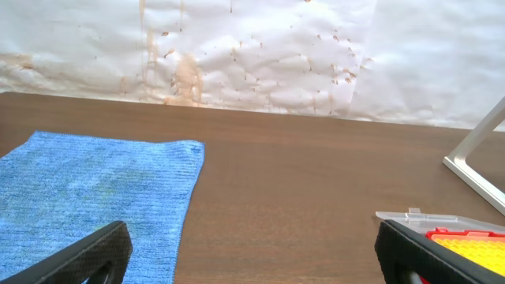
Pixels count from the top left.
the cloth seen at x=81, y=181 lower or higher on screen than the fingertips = higher
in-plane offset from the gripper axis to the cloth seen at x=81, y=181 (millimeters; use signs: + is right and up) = -245, -132
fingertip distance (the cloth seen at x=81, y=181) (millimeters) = 346
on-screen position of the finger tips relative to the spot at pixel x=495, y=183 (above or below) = below
